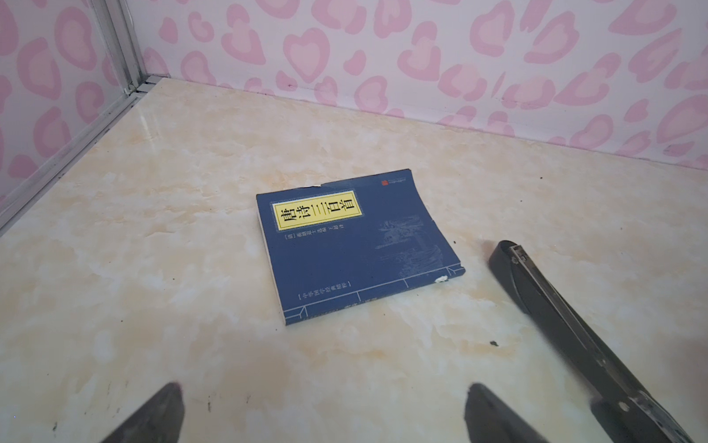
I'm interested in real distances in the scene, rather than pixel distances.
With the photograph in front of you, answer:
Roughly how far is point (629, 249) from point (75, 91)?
2.458ft

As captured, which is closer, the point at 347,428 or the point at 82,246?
the point at 347,428

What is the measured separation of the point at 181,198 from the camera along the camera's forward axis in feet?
1.004

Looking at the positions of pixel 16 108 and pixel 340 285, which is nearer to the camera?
pixel 340 285

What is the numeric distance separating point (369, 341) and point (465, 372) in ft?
0.264

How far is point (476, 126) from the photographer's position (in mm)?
550

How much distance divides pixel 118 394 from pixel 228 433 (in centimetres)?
8.1

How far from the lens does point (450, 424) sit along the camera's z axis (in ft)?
0.731

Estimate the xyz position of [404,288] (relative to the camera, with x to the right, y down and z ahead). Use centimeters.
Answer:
(4.5, 5.8, 28.0)

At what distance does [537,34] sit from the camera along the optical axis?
0.459 m

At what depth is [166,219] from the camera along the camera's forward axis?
0.933 feet

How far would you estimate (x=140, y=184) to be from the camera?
0.307 m

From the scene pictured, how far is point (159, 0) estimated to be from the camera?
1.381 feet

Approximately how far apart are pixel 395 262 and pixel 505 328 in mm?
111

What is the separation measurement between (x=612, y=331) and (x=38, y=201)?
1.891 ft

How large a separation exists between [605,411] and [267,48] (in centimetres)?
55.7

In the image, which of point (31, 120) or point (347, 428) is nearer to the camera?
point (347, 428)

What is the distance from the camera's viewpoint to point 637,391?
0.244 meters

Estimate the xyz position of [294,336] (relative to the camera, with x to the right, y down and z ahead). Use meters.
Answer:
(-0.050, 0.089, 0.238)

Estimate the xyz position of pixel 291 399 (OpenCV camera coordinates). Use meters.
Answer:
(-0.046, 0.121, 0.209)

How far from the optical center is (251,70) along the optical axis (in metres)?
0.487

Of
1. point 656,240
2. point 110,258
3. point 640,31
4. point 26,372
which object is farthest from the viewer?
point 640,31

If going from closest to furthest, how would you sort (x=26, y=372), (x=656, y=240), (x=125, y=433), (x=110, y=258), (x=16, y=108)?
(x=125, y=433)
(x=26, y=372)
(x=110, y=258)
(x=16, y=108)
(x=656, y=240)
